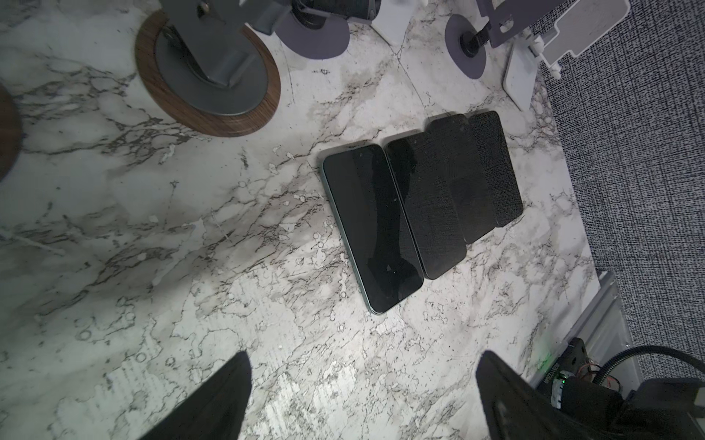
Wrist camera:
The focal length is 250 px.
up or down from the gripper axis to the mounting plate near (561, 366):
Down
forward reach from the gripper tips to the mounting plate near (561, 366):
0.175 meters
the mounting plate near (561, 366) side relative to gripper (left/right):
Right
